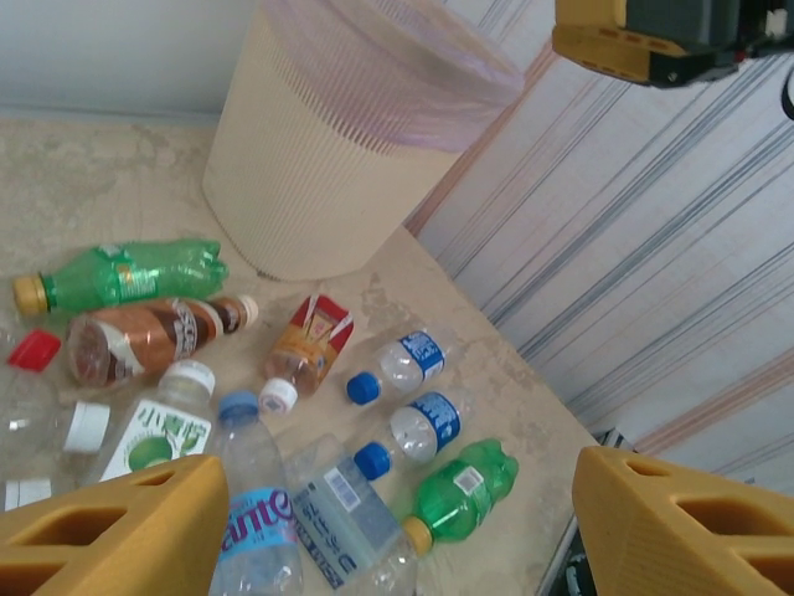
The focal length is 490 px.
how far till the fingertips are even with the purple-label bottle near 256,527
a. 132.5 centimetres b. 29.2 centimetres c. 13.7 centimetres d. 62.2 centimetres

c

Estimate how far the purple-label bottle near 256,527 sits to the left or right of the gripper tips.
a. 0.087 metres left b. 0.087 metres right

a

